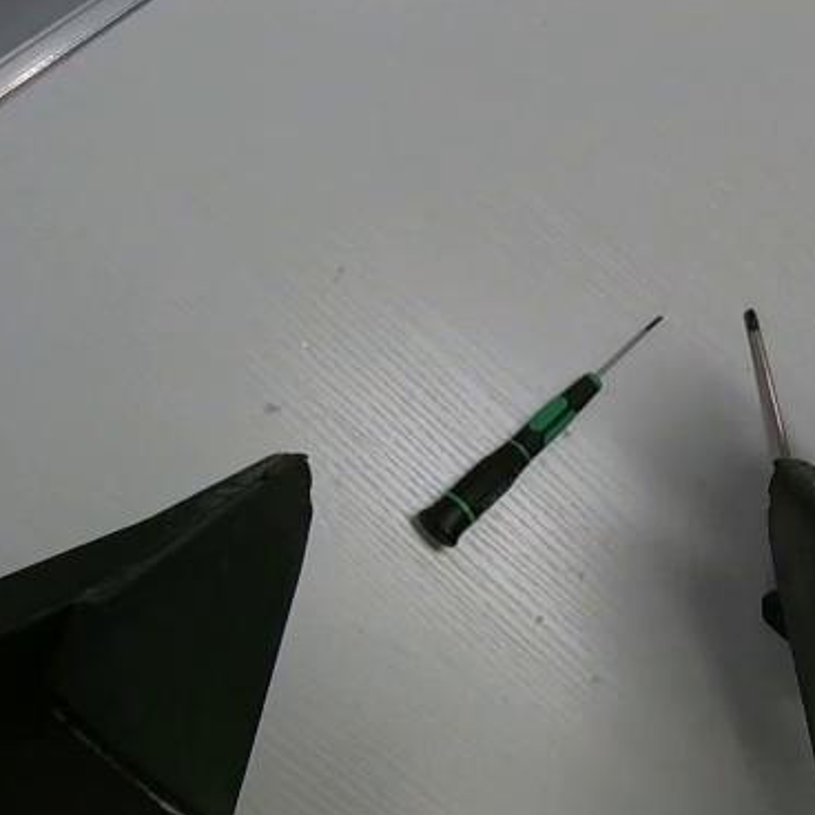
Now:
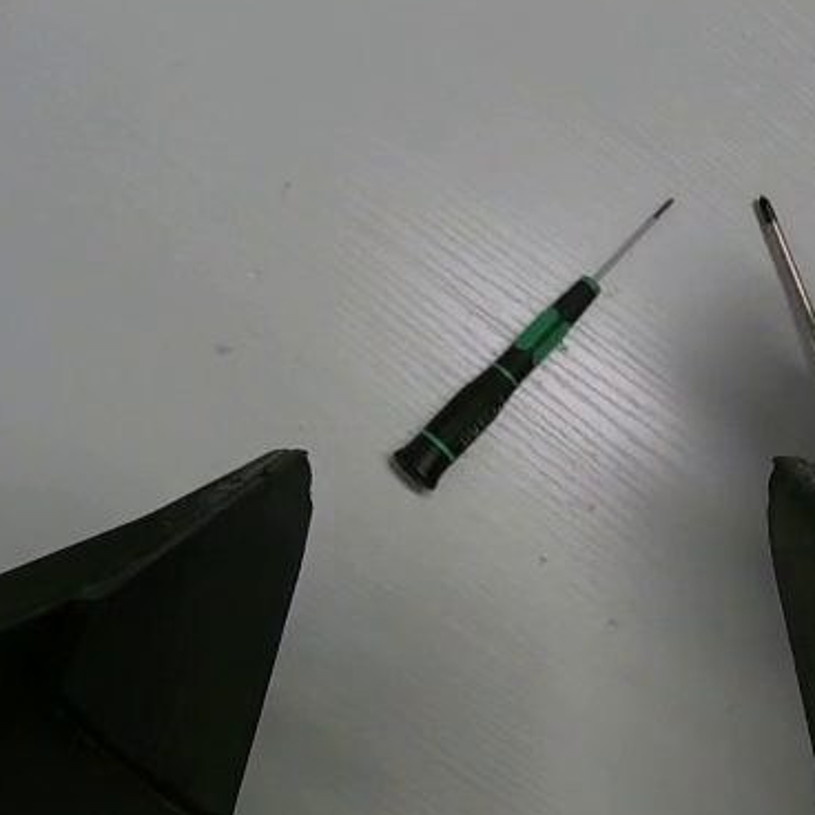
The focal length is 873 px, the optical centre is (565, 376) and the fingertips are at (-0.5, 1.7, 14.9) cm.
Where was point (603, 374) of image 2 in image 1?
[598, 459]
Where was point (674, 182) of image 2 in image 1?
[662, 302]
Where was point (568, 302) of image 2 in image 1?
[574, 393]
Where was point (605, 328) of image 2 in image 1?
[602, 421]
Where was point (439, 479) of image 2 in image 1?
[459, 538]
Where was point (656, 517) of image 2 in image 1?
[636, 587]
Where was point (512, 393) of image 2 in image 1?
[524, 467]
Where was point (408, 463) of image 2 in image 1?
[432, 522]
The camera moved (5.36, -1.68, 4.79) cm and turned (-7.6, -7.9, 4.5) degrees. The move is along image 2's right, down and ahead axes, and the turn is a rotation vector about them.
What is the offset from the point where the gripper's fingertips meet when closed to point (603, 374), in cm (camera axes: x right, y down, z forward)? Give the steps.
Same point in image 1: (598, 459)
Lens distortion: small
Corrected for the turn = (598, 459) rotated by (7.6, 7.9, -4.5) degrees = (722, 336)
Parallax in x = 722 - 603 = 119 px
Pixels from centre = 722 - 565 = 157 px
Depth = (focal length · move right - pixels from centre · move ahead) / parallax = (873 · 5.36 - 157 · 4.79) / 119 = (4679.28 - 752.03) / 119 = 3927.25 / 119 = 33.0 cm
Right of the camera = (x - centre x) · depth / focal length = (603 - 565) · 33.0 / 873 = 1.4 cm
Down from the camera = (y - centre y) · depth / focal length = (374 - 376) · 33.0 / 873 = -0.1 cm
Offset = (right, down, depth) - fingertips = (1.4, -0.1, 33.0) - (-0.5, 1.7, 14.9) = (1.9, -1.8, 18.1) cm
Would the fingertips close on that exact spot? no
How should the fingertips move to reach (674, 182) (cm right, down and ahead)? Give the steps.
Same point in image 1: (662, 302)
Lens distortion: small
Corrected for the turn = (662, 302) rotated by (7.6, 7.9, -4.5) degrees = (779, 167)
Parallax in x = 779 - 674 = 105 px
Pixels from centre = 779 - 565 = 214 px
Depth = (focal length · move right - pixels from centre · move ahead) / parallax = (873 · 5.36 - 214 · 4.79) / 105 = (4679.28 - 1025.06) / 105 = 3654.22 / 105 = 34.8 cm
Right of the camera = (x - centre x) · depth / focal length = (674 - 565) · 34.8 / 873 = 4.3 cm
Down from the camera = (y - centre y) · depth / focal length = (182 - 376) · 34.8 / 873 = -7.7 cm
Offset = (right, down, depth) - fingertips = (4.3, -7.7, 34.8) - (-0.5, 1.7, 14.9) = (4.8, -9.4, 19.9) cm
Would the fingertips close on that exact spot? no
